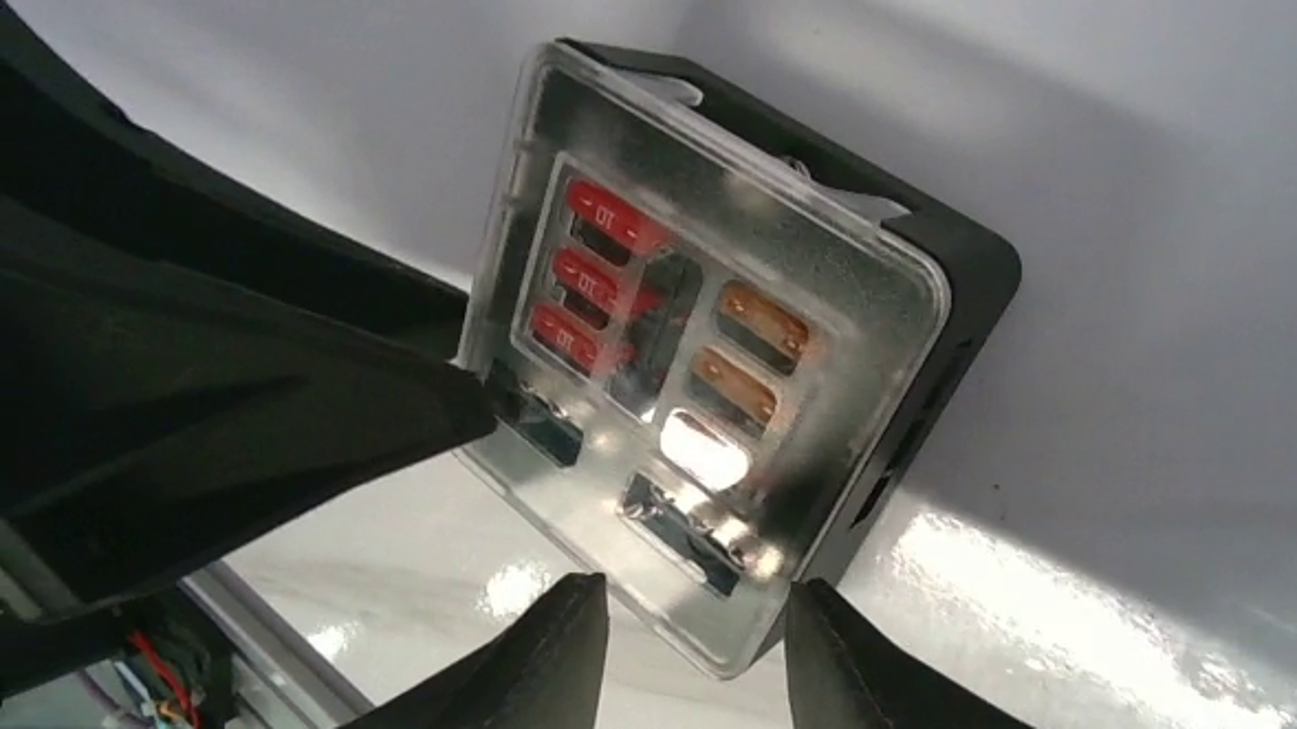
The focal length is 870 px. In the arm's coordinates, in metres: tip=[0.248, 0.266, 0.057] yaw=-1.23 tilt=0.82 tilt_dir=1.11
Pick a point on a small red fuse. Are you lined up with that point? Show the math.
Small red fuse: pixel (595, 203)
Going straight down, the gripper lands at: (711, 576)
Gap right in the picture ≈ -0.022 m
Gap up in the picture ≈ 0.064 m
Picture right, in the arm's axes = (cos(yaw), sin(yaw)) = (cos(-1.23), sin(-1.23)) = (0.334, -0.942)
Picture up, in the arm's axes = (-sin(yaw), cos(yaw)) = (0.942, 0.334)
Move = gap right × picture right + gap up × picture up = -0.022 × (0.334, -0.942) + 0.064 × (0.942, 0.334) = (0.053, 0.042) m
Target = tip + move = (0.248, 0.266) + (0.053, 0.042) = (0.301, 0.308) m
Distance to move = √(0.053² + 0.042²) = 0.068 m
Lined up (within 0.02 m)? 0.068 ≥ 0.02, so no
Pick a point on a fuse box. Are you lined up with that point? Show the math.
Fuse box: pixel (727, 324)
Going straight down, the gripper lands at: (711, 576)
Gap right in the picture ≈ 0.004 m
Gap up in the picture ≈ 0.045 m
Picture right, in the arm's axes = (cos(yaw), sin(yaw)) = (cos(-1.23), sin(-1.23)) = (0.334, -0.942)
Picture up, in the arm's axes = (-sin(yaw), cos(yaw)) = (0.942, 0.334)
Move = gap right × picture right + gap up × picture up = 0.004 × (0.334, -0.942) + 0.045 × (0.942, 0.334) = (0.044, 0.011) m
Target = tip + move = (0.248, 0.266) + (0.044, 0.011) = (0.292, 0.277) m
Distance to move = √(0.044² + 0.011²) = 0.045 m
Lined up (within 0.02 m)? 0.045 ≥ 0.02, so no
